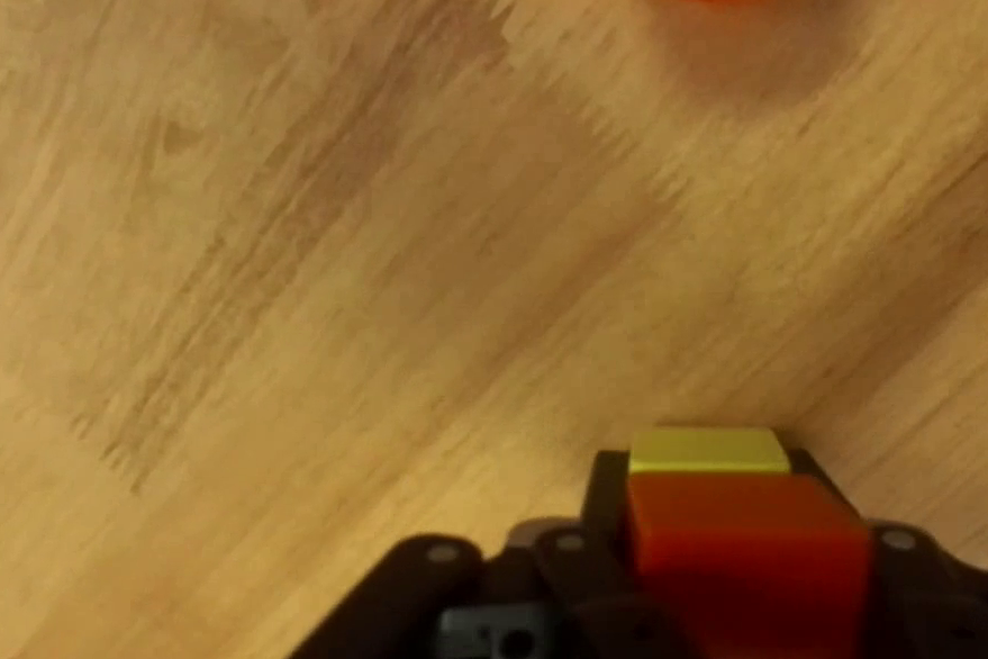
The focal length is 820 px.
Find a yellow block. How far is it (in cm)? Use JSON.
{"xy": [708, 450], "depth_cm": 15.8}
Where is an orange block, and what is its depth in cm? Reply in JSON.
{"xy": [750, 574], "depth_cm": 12.3}
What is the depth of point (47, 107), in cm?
17.6
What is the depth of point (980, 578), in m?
0.121
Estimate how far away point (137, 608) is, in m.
0.198
